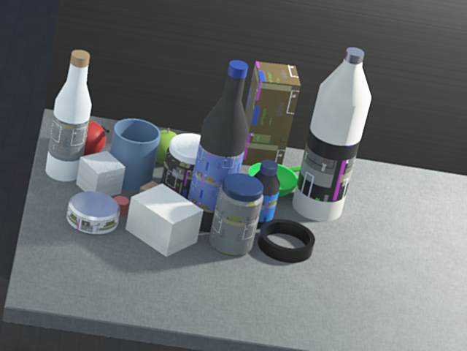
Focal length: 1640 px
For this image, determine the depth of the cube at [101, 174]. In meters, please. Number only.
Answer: 2.75
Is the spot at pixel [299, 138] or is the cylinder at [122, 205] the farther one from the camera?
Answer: spot at pixel [299, 138]
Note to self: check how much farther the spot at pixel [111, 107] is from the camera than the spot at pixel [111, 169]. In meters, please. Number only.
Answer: 0.63
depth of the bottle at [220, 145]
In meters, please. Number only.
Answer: 2.67
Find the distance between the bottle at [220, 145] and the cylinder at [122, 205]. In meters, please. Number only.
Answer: 0.20
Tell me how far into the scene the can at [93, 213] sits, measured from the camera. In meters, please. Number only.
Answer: 2.68
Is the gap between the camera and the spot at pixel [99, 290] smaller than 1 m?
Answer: Nope.
